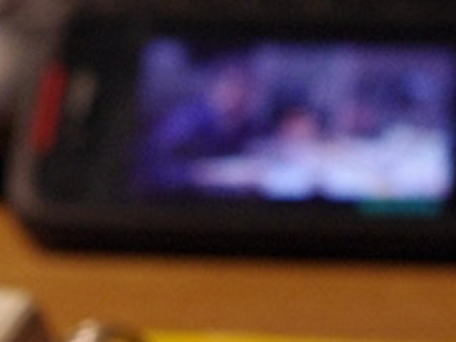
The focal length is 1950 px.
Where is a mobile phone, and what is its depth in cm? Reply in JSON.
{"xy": [310, 135], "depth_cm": 35.1}
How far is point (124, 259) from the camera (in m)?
0.353
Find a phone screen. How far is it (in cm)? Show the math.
Location: (295, 120)
Edges: (135, 120), (455, 124)
Apparent span = √((455 - 135)² + (124 - 120)²) = 320 px
Real span ≈ 5.7 cm
Depth = focal length × real span / apparent span = 1950 × 5.7 / 320 = 34.7 cm
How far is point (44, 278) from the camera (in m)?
0.349
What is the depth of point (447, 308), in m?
0.338
